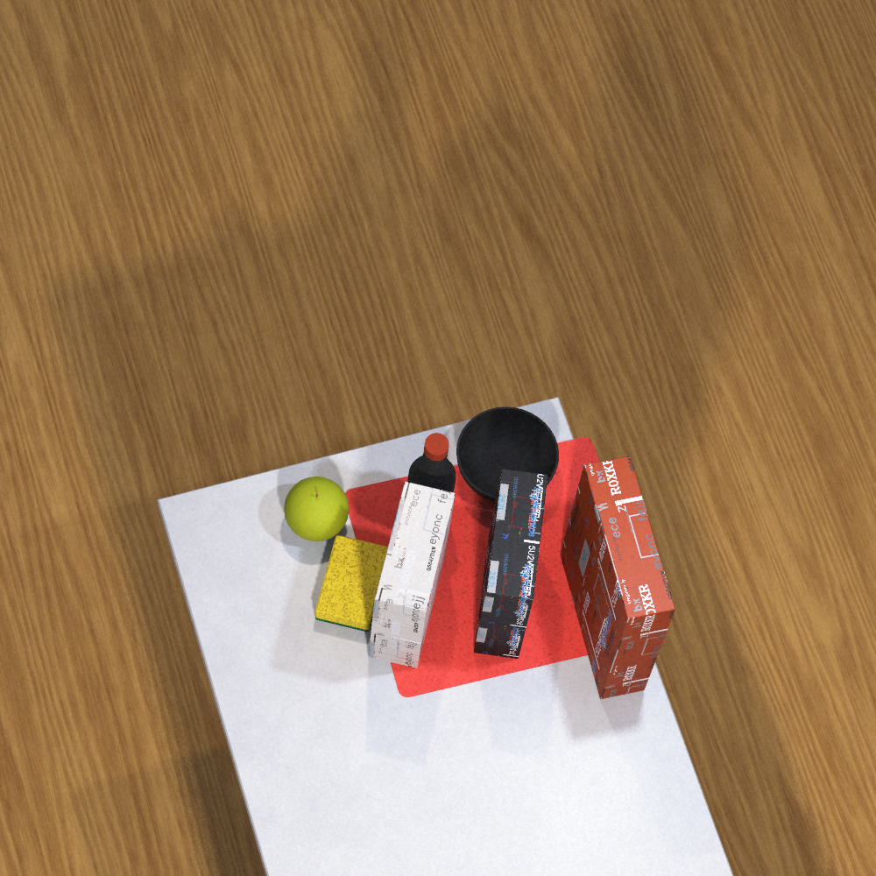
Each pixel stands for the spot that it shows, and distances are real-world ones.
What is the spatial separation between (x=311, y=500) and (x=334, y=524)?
43mm

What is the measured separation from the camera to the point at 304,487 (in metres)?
3.42

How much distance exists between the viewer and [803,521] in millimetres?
4178

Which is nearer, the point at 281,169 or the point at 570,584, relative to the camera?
the point at 570,584

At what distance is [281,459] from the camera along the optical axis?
4.17 metres

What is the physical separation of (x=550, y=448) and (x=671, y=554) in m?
0.70

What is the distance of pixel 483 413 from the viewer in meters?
3.49

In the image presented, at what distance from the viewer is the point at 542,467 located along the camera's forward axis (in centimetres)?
350.5

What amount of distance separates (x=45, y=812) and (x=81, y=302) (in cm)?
84.3

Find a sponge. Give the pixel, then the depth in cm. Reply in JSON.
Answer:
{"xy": [350, 583], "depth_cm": 340.5}

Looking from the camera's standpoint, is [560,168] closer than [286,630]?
No

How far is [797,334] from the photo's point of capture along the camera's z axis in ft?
14.17

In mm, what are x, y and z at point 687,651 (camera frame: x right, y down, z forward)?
(379, 325, 4073)

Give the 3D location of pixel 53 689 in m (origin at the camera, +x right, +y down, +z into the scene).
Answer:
(-0.572, 0.375, 3.983)

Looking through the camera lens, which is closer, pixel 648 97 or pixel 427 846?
pixel 427 846

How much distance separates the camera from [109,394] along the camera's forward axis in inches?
165.24

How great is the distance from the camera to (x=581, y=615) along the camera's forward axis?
3410 millimetres

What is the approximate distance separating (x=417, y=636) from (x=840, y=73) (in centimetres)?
167.3
